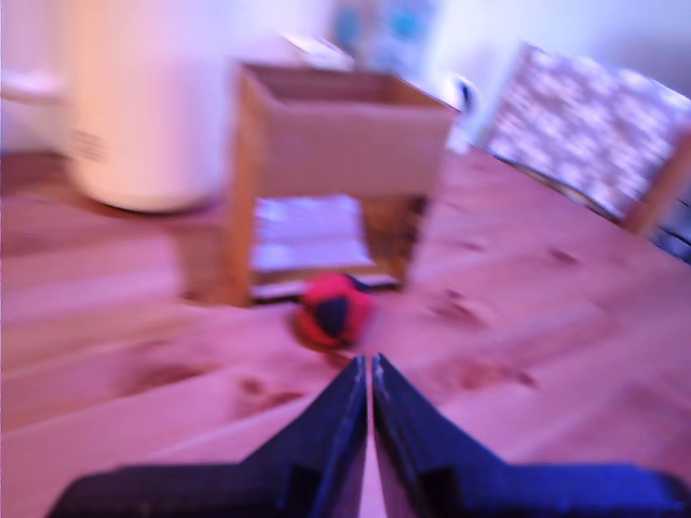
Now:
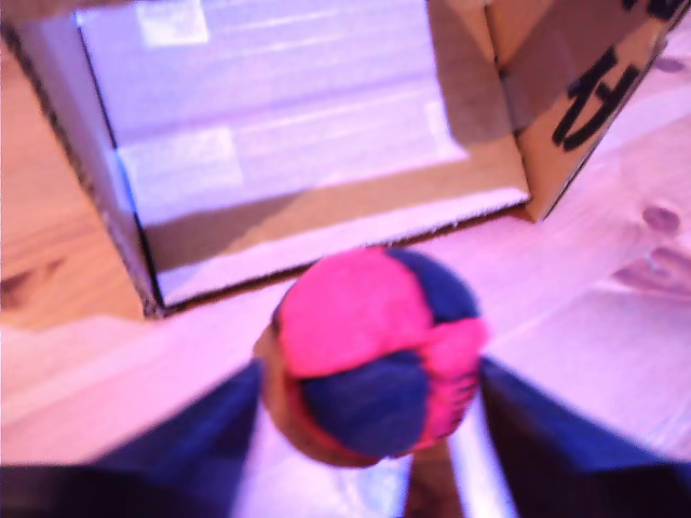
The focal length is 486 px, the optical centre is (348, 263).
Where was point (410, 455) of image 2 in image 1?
[344, 347]
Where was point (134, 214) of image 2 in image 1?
[252, 266]
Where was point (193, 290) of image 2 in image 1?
[267, 297]
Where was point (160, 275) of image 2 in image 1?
[257, 289]
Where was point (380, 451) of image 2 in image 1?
[333, 326]
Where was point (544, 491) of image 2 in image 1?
on the gripper
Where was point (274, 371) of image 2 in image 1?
[296, 323]
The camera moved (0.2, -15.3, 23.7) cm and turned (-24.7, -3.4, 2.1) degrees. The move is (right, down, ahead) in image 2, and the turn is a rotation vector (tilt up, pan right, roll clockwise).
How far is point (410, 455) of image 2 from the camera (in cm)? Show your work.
In image 1: (344, 347)
Lens distortion: small
Corrected for the turn = (344, 347) rotated by (24.7, 3.4, -2.1) degrees = (373, 133)
Shift in y = 133 - 455 = -322 px
Pixels from centre = 133 - 263 = -130 px
Depth = (focal length × move down - pixels from centre × move ahead) / shift = (486 × (-15.3) - (-130) × 23.7) / (-322) = (-7435.8 - (-3081)) / (-322) = -4354.8 / (-322) = 13.5 cm
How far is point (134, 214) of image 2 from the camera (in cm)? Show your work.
In image 1: (252, 266)
Lens distortion: small
Corrected for the turn = (252, 266) rotated by (24.7, 3.4, -2.1) degrees = (271, 48)
Shift in y = 48 - 214 = -166 px
Pixels from centre = 48 - 263 = -215 px
Depth = (focal length × move down - pixels from centre × move ahead) / shift = (486 × (-15.3) - (-215) × 23.7) / (-166) = (-7435.8 - (-5095.5)) / (-166) = -2340.3 / (-166) = 14.1 cm
